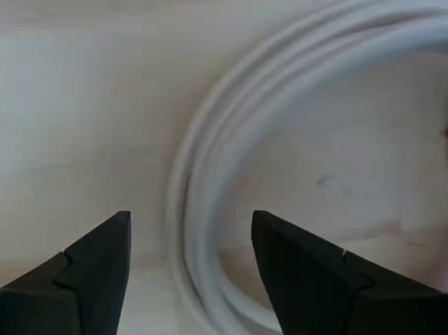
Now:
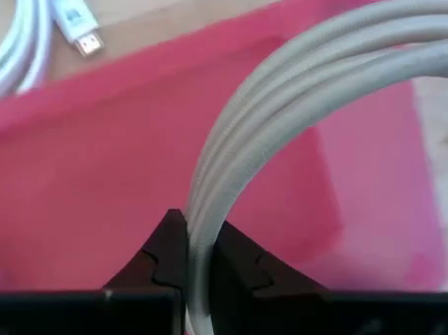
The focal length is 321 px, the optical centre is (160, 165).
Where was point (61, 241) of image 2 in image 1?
out of view
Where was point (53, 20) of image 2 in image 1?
out of view
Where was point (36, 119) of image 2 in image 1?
out of view
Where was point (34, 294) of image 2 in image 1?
on the gripper
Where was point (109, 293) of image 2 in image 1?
on the gripper
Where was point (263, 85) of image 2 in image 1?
moved
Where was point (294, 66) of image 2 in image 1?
moved
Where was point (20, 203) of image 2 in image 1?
out of view
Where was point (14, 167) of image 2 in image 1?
out of view
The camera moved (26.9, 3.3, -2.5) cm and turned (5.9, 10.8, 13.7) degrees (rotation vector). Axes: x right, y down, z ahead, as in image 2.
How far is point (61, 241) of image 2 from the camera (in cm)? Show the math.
Match in image 1: out of view, so can't triangulate
Estimated depth: about 19.8 cm
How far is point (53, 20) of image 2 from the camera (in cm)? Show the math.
Match in image 1: out of view, so can't triangulate
Estimated depth: about 17.6 cm
